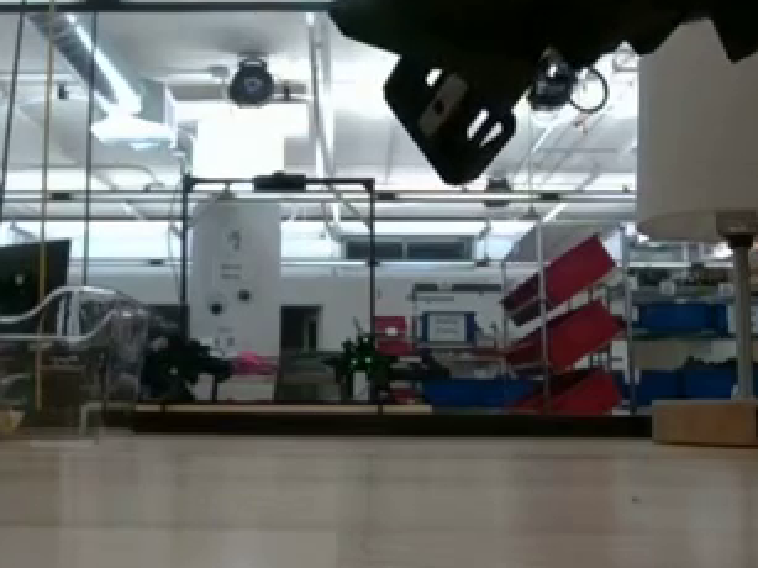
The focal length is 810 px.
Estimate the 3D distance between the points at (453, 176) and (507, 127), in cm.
2.8
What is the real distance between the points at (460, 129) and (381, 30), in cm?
10.3
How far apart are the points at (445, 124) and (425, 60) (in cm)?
8.3
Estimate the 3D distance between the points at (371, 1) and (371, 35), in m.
0.01
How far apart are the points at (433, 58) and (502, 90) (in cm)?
3.4
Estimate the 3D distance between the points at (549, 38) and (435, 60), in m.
0.06
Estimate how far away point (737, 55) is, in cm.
34.8
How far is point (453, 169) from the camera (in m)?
0.32
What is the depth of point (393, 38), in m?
0.24
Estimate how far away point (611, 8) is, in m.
0.27
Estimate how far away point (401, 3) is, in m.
0.25
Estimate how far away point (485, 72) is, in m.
0.27
